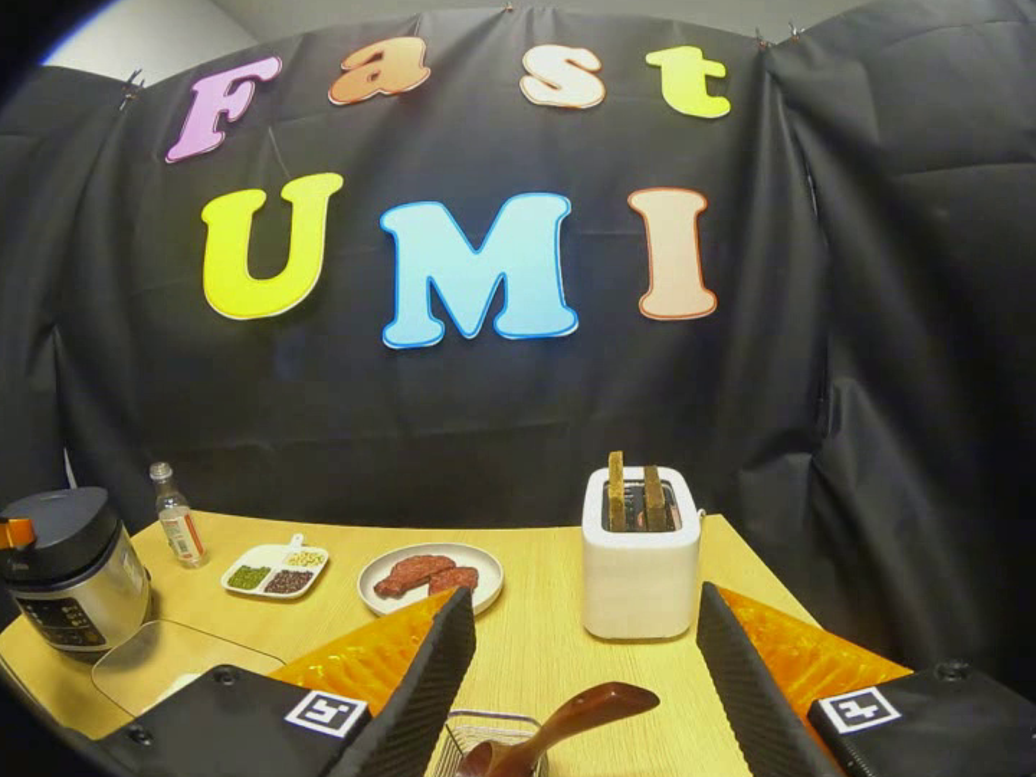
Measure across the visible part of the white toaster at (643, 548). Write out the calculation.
Real span ≈ 11.7 cm
Edge pixels: (582, 547), (699, 549)
Apparent span = √((699 - 582)² + (549 - 547)²) = 117 px
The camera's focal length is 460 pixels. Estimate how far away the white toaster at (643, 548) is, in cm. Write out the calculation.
Depth = focal length × real span / apparent span = 460 × 11.7 / 117 = 46.0 cm
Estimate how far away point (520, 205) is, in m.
0.856
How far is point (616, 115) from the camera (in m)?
0.883
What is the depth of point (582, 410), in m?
0.931
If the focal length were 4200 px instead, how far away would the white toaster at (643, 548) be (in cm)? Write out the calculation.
Depth = focal length × real span / apparent span = 4200 × 11.7 / 117 = 420.0 cm
